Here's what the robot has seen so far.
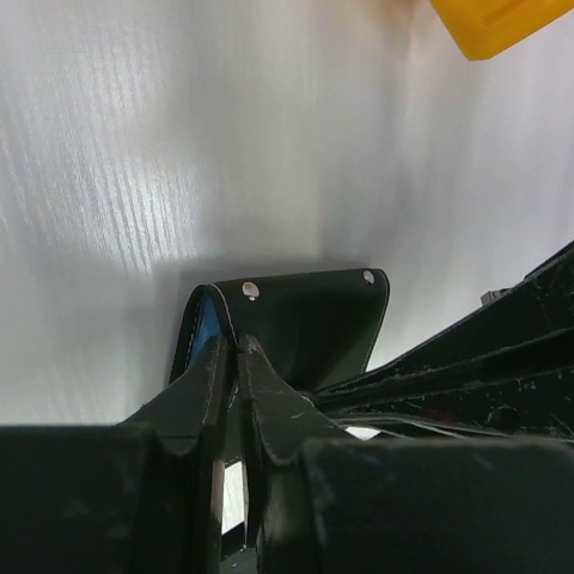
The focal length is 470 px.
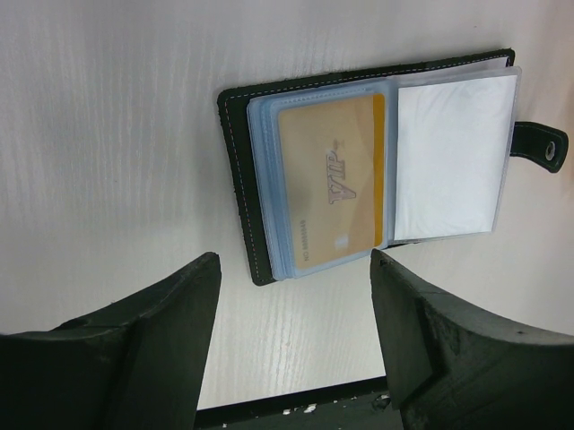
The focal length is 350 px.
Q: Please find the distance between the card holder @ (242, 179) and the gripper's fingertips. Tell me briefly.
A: About 0.04 meters straight-line.
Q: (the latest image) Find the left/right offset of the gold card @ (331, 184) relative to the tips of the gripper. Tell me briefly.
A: 0.02 meters to the right.
